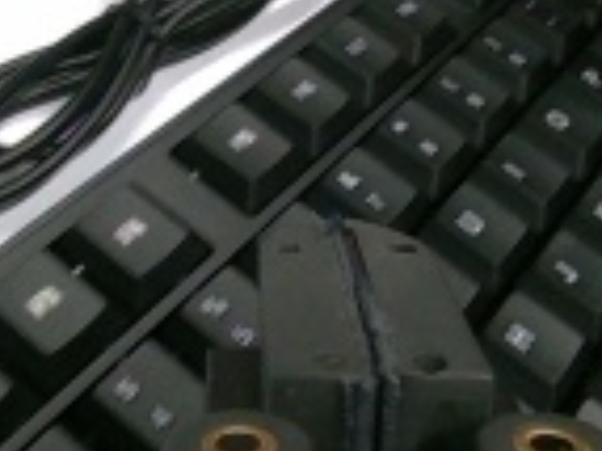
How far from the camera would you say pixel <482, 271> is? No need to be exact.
about 0.16 metres
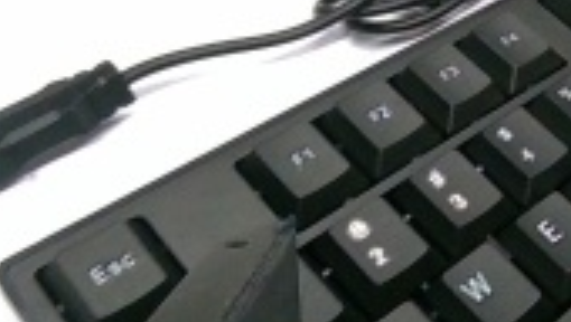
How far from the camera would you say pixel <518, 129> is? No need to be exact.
about 0.14 metres
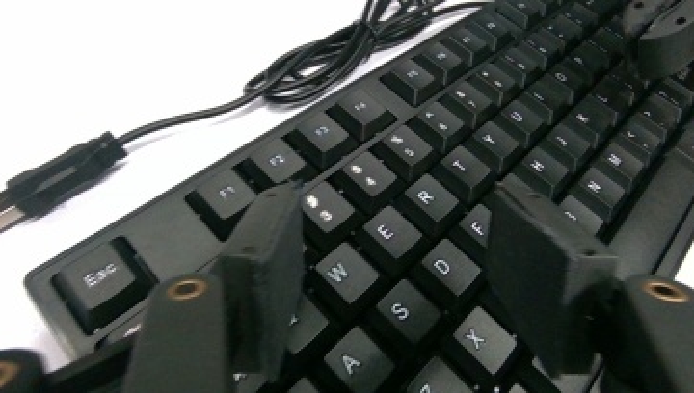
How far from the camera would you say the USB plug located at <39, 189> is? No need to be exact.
about 0.13 metres
